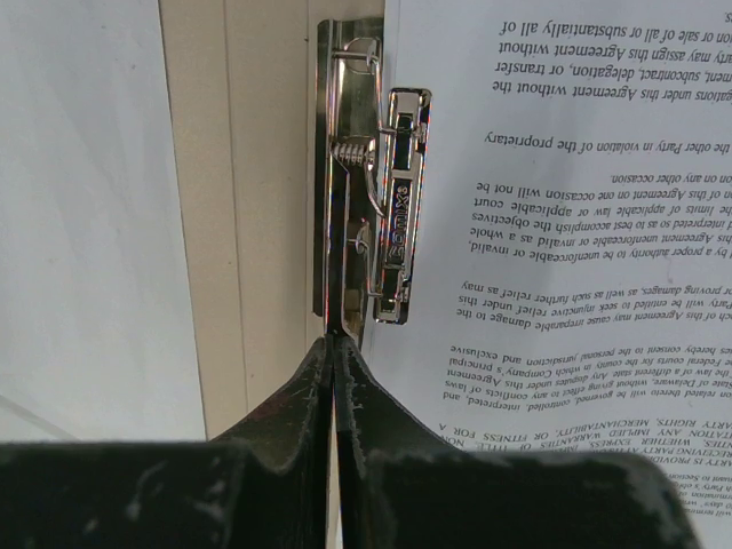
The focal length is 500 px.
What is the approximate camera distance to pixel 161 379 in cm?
16.4

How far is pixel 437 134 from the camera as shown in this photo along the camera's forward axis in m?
0.132

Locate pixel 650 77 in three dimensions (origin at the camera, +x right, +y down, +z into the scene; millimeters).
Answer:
(72, -50, 128)

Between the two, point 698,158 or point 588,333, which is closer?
point 698,158

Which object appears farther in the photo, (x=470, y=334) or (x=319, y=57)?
(x=470, y=334)

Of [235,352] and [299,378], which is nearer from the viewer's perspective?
[299,378]

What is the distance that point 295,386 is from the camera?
0.102 metres

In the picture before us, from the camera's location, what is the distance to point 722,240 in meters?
0.147

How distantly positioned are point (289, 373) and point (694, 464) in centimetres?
15.4

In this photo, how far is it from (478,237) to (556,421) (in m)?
0.077

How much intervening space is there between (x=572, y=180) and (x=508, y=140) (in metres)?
0.022

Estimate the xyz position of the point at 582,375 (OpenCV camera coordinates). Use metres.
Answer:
(0.072, 0.034, 0.166)

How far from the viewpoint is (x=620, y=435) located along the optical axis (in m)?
0.179

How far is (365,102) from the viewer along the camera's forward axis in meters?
0.127

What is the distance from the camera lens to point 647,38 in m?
0.124

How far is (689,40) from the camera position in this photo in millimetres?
124

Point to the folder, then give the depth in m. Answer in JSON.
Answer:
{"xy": [239, 206], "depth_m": 0.139}

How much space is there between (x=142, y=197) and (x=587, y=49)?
124 millimetres
